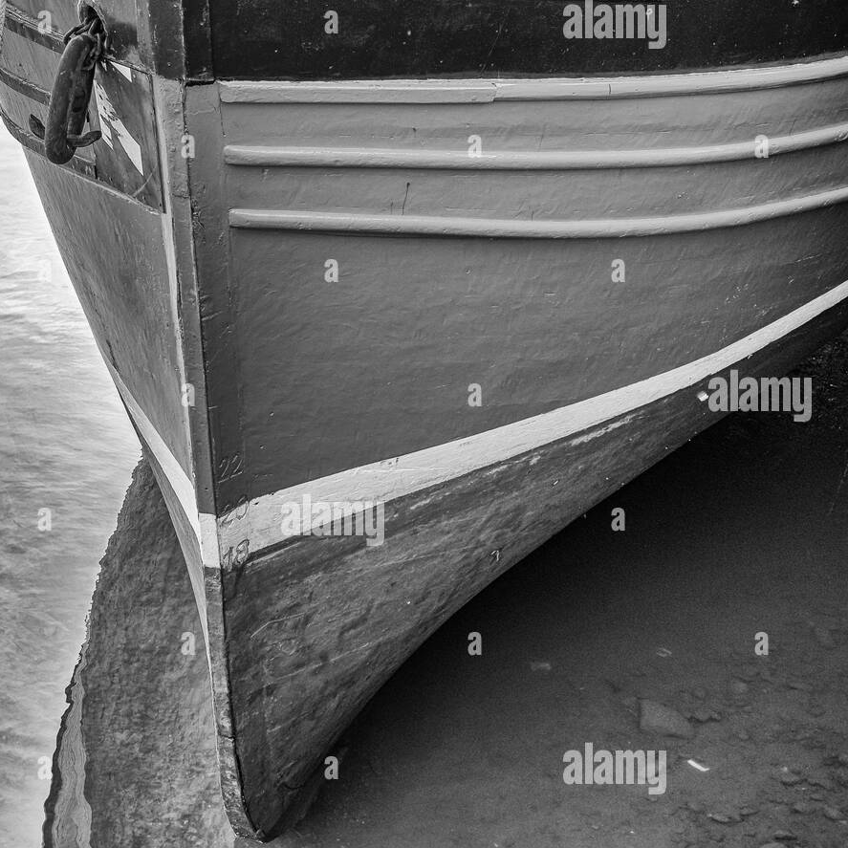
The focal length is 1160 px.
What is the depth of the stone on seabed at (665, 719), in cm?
365.6
